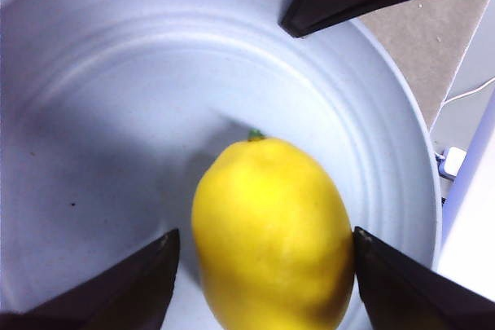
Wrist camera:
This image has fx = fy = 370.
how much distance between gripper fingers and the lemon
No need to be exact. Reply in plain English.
2 cm.
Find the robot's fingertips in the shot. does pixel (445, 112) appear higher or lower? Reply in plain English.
In the shot, pixel (445, 112) appears higher than the robot's fingertips.
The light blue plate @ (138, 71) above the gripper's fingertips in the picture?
Yes.
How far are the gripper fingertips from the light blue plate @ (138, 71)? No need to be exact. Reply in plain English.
10 cm away.
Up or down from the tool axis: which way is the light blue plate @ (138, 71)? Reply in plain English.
It's up in the gripper's frame.
